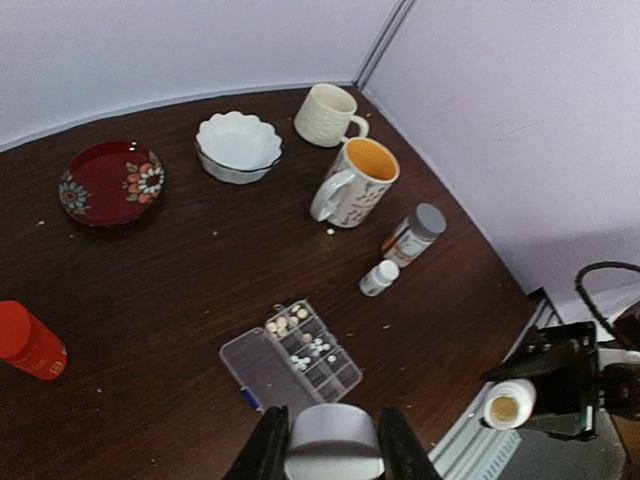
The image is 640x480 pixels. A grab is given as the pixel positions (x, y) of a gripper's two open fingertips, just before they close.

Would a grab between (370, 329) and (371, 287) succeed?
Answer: No

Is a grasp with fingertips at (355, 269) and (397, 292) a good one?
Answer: Yes

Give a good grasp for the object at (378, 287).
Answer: [[365, 266], [389, 293]]

